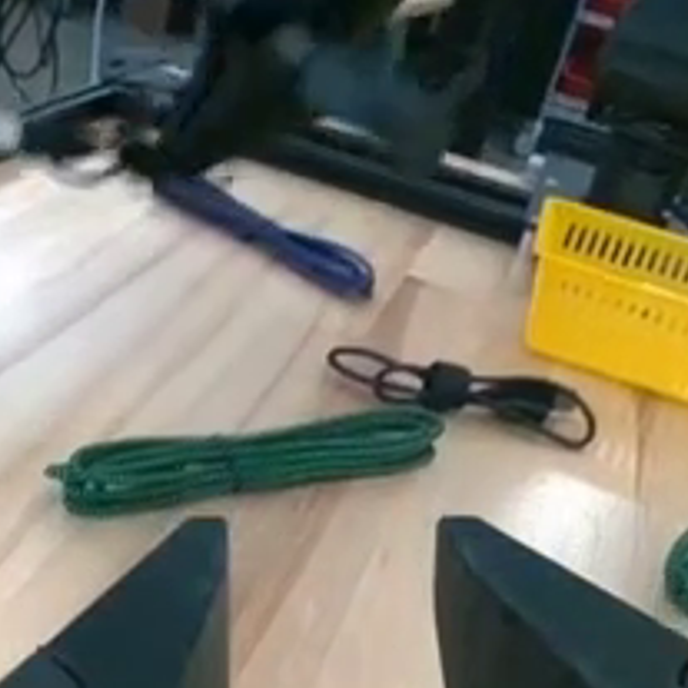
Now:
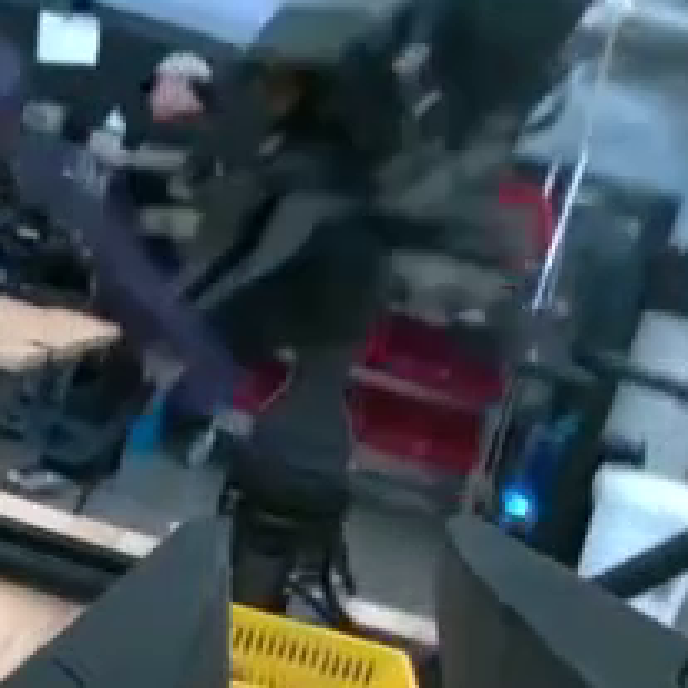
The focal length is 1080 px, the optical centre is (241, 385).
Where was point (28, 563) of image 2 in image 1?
[384, 176]
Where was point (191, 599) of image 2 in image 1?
on the gripper
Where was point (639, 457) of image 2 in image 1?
out of view
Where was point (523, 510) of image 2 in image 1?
out of view
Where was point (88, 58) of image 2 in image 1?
out of view
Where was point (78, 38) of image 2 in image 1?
out of view
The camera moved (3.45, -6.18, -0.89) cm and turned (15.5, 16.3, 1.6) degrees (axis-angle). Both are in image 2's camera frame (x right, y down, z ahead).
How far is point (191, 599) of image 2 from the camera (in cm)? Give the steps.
Match in image 1: it moves with the camera, so can't triangulate
Estimated depth ≈ 8.5 cm
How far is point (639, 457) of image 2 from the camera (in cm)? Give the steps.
Match in image 1: out of view, so can't triangulate
Estimated depth ≈ 433.0 cm
